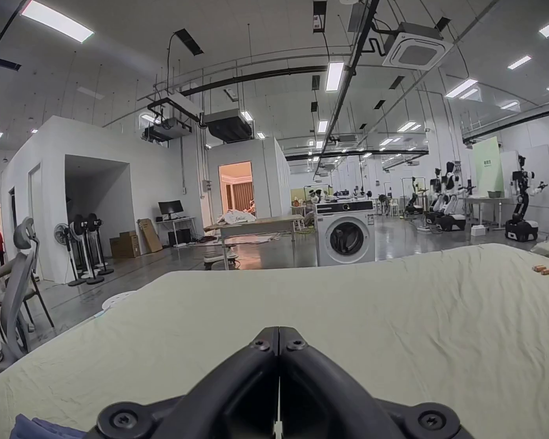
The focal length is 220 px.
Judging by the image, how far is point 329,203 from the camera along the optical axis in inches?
85.21

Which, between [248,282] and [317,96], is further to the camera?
[317,96]

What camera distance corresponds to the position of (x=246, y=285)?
865 millimetres

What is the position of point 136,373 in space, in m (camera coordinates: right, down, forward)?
(-0.297, 0.321, 0.335)

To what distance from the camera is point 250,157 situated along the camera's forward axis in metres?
7.159

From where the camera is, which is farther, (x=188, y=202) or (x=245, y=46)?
(x=188, y=202)

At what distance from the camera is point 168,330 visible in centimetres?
52.3

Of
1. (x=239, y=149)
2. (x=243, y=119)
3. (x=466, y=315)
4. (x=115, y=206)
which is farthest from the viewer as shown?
(x=239, y=149)

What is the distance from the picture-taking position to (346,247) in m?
2.241

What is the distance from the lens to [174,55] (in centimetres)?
464.8

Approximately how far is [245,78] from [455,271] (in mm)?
5017

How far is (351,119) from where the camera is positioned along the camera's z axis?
27.737ft

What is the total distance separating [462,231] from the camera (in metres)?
3.823

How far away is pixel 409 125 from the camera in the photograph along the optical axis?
688.8cm

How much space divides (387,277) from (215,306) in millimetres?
640

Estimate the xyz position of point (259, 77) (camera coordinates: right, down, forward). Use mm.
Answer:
(-323, -3104, 4245)

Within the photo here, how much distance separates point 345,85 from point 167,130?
4.937 m

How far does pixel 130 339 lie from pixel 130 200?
5.421 metres

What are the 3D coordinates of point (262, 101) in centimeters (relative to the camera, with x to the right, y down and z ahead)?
(-51.0, -490.7, 838.5)

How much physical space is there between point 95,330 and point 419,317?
93.7cm

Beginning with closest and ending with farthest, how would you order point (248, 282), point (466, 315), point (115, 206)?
point (466, 315), point (248, 282), point (115, 206)

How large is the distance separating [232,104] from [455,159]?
8.402m

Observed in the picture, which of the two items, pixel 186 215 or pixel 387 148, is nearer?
pixel 186 215
